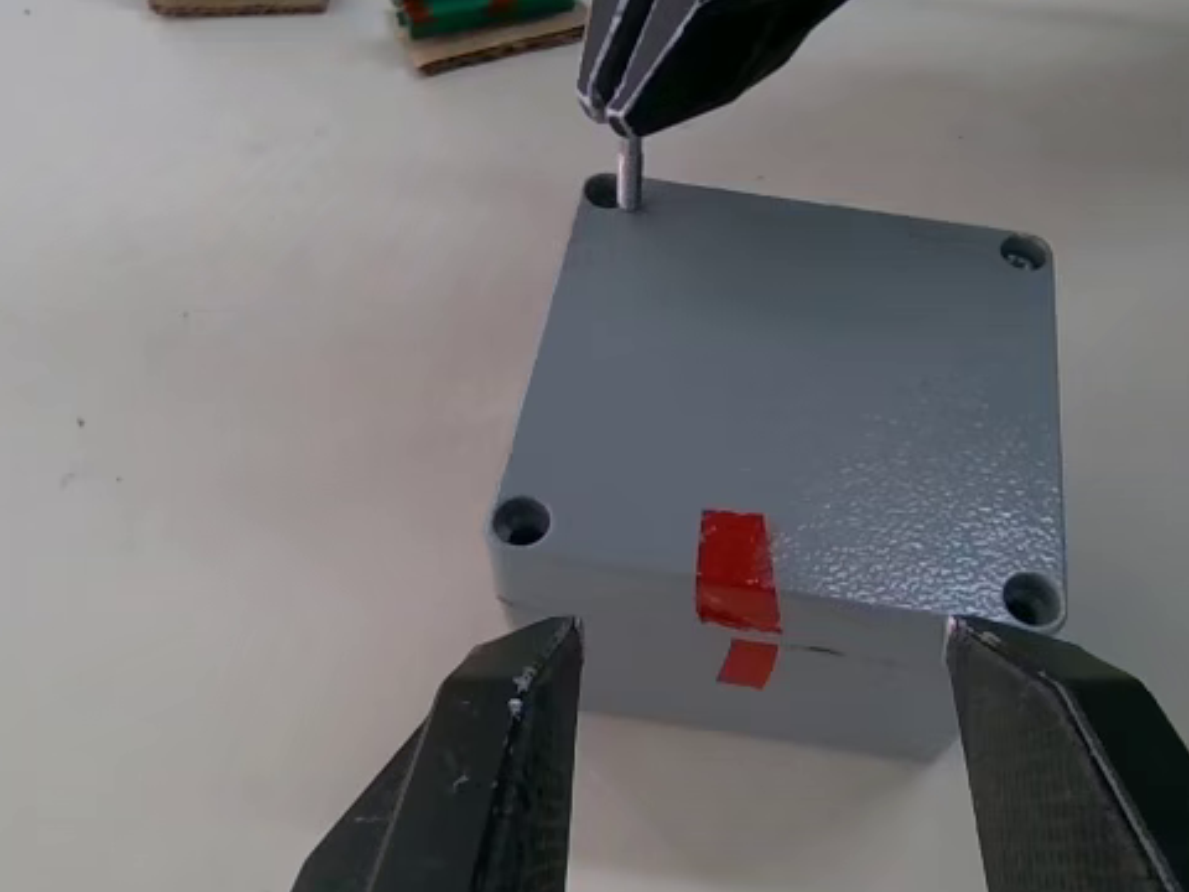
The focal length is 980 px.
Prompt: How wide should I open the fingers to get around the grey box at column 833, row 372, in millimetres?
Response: 73

